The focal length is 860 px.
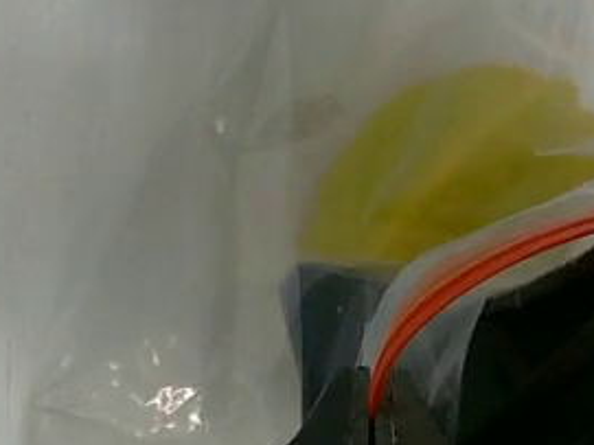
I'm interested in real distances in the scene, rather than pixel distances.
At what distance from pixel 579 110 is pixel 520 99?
0.026 m

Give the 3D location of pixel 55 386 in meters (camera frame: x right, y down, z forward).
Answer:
(-0.057, 0.039, 0.207)

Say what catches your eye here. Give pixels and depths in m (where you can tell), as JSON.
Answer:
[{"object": "yellow-green ridged fruit", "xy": [452, 158], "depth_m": 0.232}, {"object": "bag", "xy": [180, 347], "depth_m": 0.222}, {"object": "orange-red zipper strip", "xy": [531, 244]}]

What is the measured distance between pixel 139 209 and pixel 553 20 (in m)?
0.143

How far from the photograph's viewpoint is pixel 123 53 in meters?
0.199

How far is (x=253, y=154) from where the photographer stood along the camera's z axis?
0.221 meters

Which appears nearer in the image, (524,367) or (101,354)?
(524,367)

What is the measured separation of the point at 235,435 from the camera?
237 millimetres

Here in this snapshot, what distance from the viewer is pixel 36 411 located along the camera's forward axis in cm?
20.6

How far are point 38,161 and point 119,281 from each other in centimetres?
3.5

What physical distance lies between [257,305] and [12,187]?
71mm

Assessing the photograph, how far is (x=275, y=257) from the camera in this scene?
0.757 feet

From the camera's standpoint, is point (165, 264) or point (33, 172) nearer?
point (33, 172)

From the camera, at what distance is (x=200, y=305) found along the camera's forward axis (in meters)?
0.222

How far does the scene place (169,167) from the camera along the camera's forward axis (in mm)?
210

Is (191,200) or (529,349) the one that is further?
(191,200)

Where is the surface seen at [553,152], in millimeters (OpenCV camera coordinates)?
(73, -20, 241)

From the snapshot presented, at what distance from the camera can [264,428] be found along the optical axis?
0.791 ft
